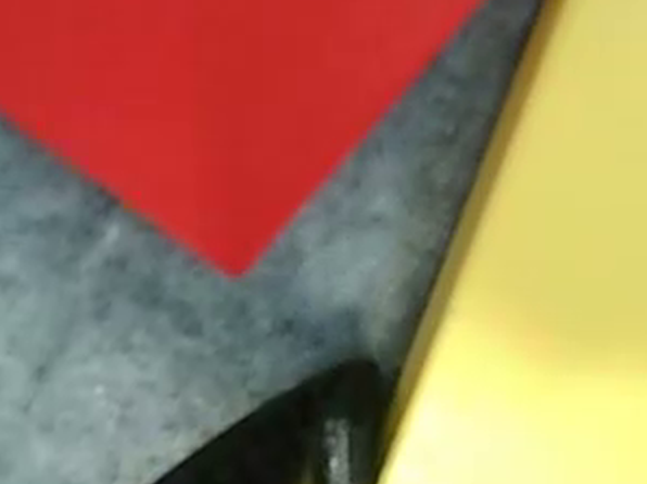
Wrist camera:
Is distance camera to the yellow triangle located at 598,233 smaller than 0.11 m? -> Yes.
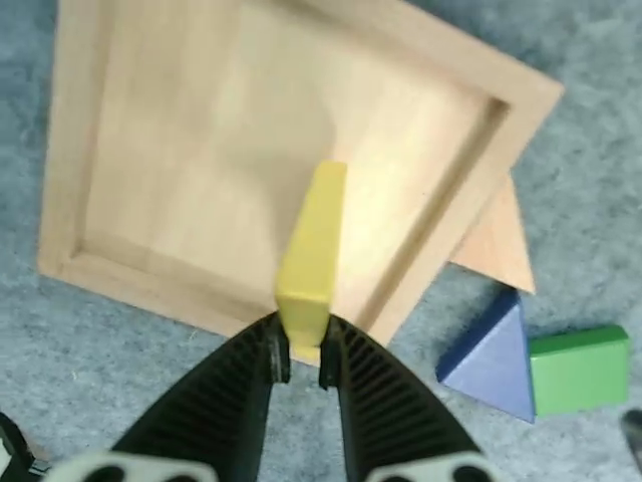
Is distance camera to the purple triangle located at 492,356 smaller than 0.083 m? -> No.
